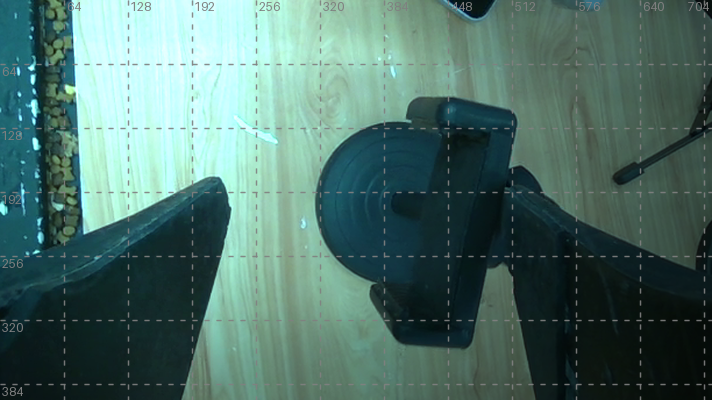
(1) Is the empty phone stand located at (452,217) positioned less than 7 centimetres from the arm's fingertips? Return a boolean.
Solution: true
